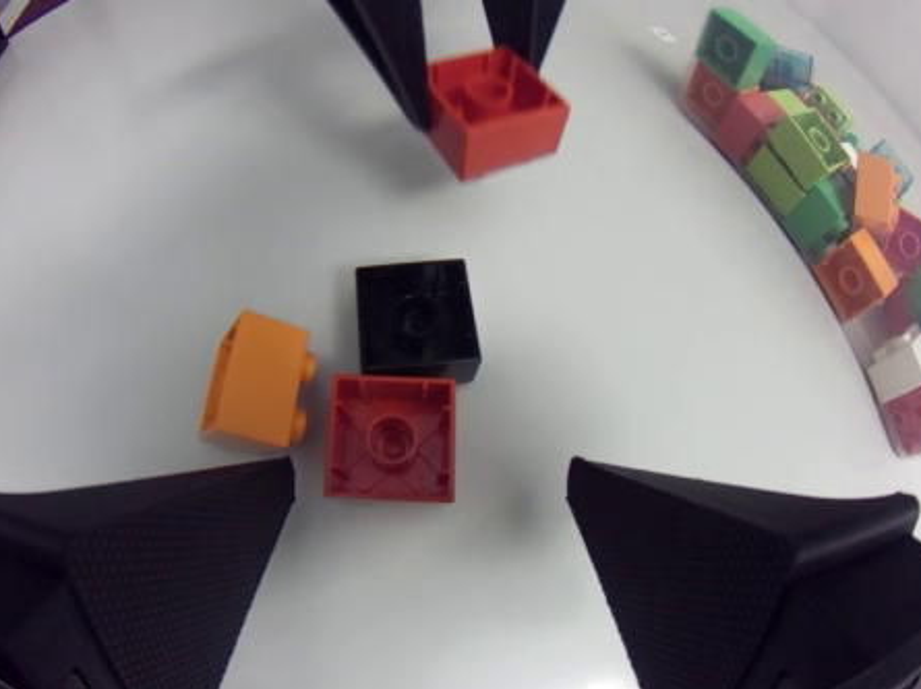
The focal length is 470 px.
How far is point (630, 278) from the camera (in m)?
0.161
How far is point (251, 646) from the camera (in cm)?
11.0
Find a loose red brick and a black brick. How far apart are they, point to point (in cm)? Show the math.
Loose red brick: pixel (394, 437), depth ≈ 11.9 cm
Black brick: pixel (417, 321), depth ≈ 13.0 cm
Difference across the image ≈ 3.1 cm
Depth difference = 13.0 - 11.9 = 1.1 cm
Straight-line distance = √(difference across the image² + depth difference²) = √(3.1² + 1.1²) = 3.3 cm
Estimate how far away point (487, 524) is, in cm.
12.8
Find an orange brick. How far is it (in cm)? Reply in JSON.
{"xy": [259, 377], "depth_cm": 10.9}
